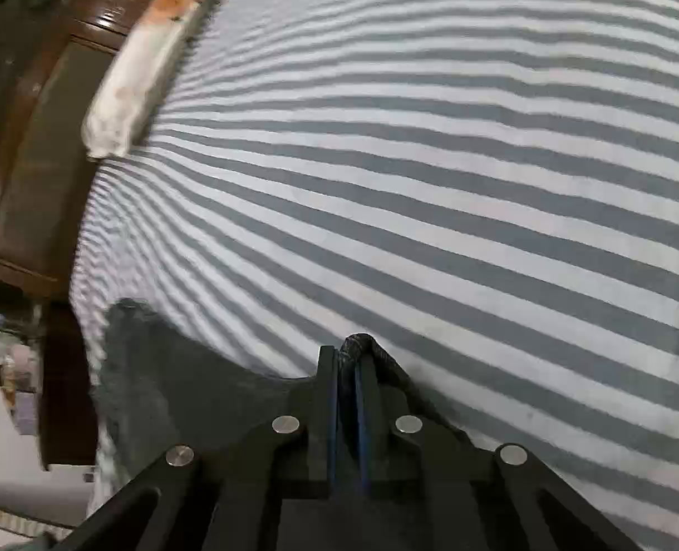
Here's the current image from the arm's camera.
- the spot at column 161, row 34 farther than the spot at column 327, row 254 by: 0.272 m.
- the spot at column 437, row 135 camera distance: 0.138 m.
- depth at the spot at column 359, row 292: 0.148 m.
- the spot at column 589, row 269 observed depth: 0.091 m.
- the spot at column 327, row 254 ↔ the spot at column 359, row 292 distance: 0.028 m.
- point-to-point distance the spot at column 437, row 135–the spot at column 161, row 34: 0.595 m.
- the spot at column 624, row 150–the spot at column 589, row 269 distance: 0.048 m.
